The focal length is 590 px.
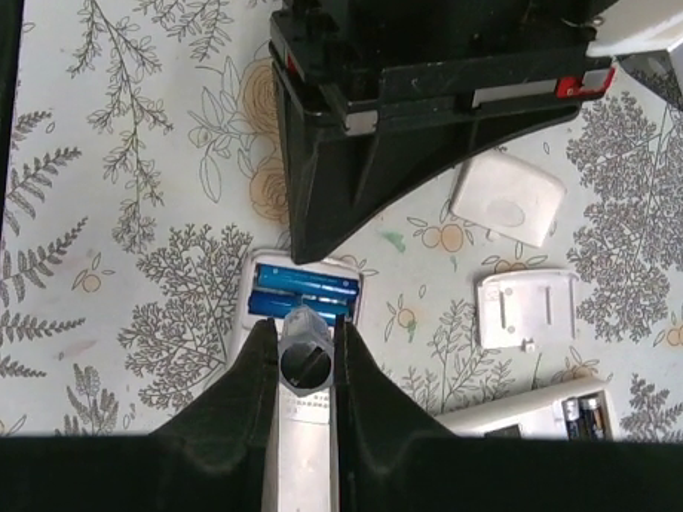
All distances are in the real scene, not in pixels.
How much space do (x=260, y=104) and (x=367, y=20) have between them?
0.090 m

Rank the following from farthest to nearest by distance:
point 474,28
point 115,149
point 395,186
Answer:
point 115,149, point 395,186, point 474,28

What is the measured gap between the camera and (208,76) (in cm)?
25.2

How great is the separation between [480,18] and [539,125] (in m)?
0.054

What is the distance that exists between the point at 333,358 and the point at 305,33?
114 millimetres

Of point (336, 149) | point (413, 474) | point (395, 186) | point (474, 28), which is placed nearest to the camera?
point (413, 474)

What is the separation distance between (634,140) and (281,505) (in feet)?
0.793

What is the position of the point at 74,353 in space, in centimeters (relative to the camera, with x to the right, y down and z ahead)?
(-11.4, 4.2, 24.3)

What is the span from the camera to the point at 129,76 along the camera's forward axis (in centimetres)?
24.6

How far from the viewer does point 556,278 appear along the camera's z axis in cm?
28.0

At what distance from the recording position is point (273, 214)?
0.258 meters

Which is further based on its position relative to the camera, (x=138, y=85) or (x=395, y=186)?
(x=138, y=85)

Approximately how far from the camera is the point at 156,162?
0.248 m

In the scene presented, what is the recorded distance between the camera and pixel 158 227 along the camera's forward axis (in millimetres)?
249

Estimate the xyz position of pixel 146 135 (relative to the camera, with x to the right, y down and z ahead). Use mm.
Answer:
(-84, -52, 248)

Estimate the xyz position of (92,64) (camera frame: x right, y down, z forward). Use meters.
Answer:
(-0.106, -0.082, 0.243)

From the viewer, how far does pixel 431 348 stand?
0.892 ft

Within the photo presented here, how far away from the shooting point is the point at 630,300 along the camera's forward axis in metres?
0.290

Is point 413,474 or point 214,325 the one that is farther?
point 214,325

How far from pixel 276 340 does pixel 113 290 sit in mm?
148

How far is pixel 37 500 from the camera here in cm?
3.1

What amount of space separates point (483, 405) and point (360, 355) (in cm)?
17.3

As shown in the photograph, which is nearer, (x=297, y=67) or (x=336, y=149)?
(x=297, y=67)
